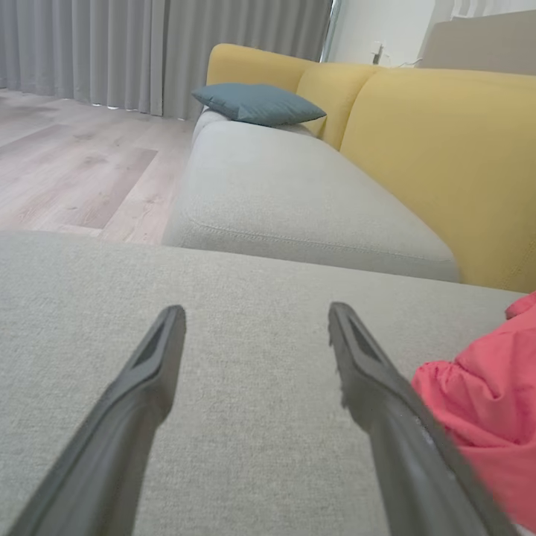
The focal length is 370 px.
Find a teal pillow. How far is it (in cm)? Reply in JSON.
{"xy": [263, 105], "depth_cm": 157.1}
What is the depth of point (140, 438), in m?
0.070
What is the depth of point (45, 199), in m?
1.357
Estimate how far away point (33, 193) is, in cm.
138.0
